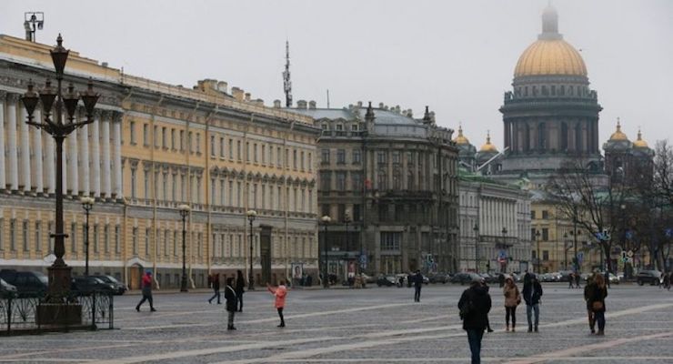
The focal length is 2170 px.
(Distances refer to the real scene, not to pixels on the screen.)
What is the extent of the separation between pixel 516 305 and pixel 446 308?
19868 millimetres

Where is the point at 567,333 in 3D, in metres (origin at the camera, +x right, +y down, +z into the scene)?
(5.64, 3.69, 52.78)

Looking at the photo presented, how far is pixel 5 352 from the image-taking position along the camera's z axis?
44.8 metres

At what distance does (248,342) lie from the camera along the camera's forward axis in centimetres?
4938

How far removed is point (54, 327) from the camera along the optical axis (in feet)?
179

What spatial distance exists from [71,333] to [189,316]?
14.5 metres

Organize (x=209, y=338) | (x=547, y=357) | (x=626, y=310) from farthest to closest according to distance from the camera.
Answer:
(x=626, y=310) → (x=209, y=338) → (x=547, y=357)

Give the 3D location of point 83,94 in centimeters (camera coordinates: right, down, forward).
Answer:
(-645, -224, 5519)

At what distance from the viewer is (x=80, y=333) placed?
54.2 metres

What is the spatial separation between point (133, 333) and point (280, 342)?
6849 mm

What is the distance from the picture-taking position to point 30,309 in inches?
2352

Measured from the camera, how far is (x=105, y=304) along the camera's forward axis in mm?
61375

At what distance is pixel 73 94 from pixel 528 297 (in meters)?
12.9

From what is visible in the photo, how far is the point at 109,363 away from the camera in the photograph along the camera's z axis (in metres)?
41.1

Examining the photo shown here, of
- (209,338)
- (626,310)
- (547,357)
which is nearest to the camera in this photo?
(547,357)

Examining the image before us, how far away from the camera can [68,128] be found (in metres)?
55.1

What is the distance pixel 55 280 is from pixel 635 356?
18.7m

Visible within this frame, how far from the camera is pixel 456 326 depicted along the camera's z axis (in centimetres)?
5822

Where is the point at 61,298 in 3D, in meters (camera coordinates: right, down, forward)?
(-7.07, 3.01, 55.72)

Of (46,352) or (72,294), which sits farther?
(72,294)

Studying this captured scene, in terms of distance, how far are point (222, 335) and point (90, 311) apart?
23.7 feet

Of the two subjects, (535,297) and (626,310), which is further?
(626,310)
